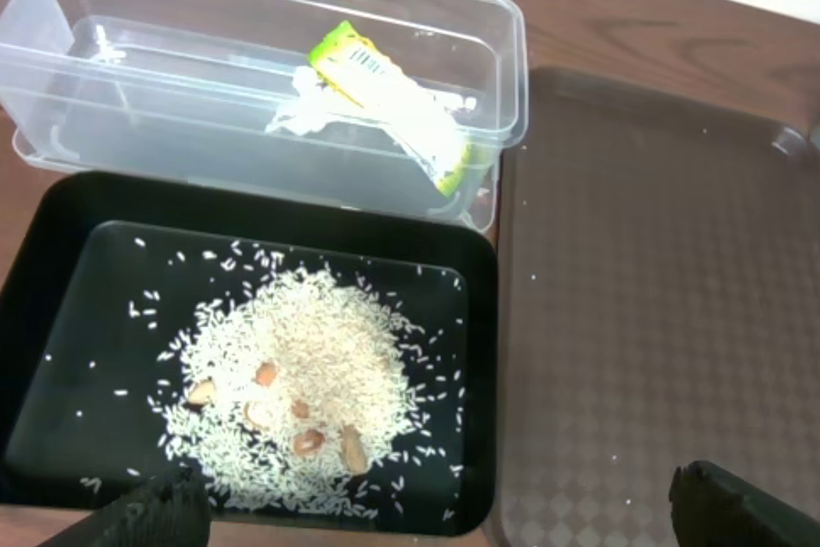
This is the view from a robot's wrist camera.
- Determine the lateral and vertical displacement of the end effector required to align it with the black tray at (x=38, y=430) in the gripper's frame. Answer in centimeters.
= left by 21.6, then down by 12.2
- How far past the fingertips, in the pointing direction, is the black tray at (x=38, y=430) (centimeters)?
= 16.3
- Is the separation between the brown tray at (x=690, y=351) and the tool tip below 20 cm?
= No
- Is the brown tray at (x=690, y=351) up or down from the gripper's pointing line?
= down
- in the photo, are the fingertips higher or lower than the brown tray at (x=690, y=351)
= Lower
